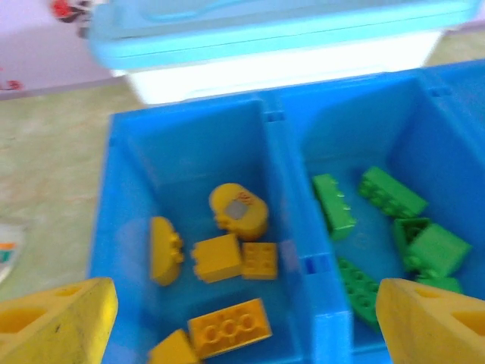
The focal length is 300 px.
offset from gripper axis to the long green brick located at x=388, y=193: right 144 millimetres, then down 85 millimetres
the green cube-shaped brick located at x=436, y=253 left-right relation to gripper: right
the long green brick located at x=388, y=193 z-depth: 302 millimetres
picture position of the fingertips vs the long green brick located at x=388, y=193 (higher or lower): lower
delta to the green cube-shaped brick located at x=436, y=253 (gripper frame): right 162 millimetres, then down 103 millimetres, then forward 124 millimetres
